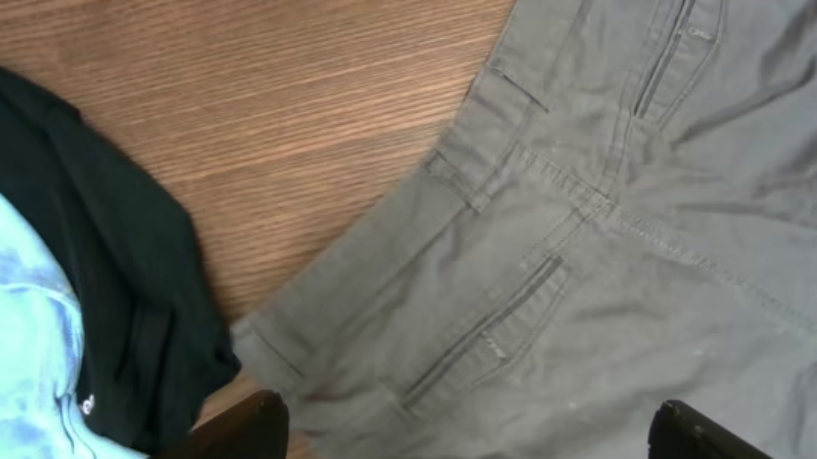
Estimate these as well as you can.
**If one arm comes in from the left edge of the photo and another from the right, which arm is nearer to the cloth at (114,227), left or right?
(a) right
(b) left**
b

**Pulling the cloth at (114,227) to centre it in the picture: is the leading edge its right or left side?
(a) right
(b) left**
a

